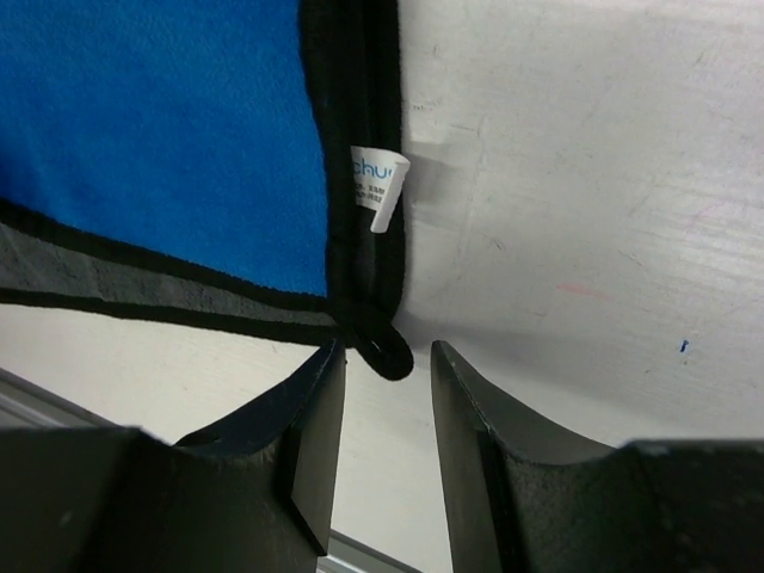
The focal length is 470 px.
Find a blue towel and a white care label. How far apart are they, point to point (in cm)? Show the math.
Blue towel: pixel (179, 134), depth ≈ 15.7 cm
White care label: pixel (380, 170), depth ≈ 13.8 cm
Gap in the image plane ≈ 7.0 cm
Depth gap = 15.7 − 13.8 = 1.9 cm
Distance = √(gap in the image plane² + depth gap²) = √(7.0² + 1.9²) = 7.3 cm
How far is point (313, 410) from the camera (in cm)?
9.0
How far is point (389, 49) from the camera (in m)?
0.129
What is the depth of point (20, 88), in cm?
17.6
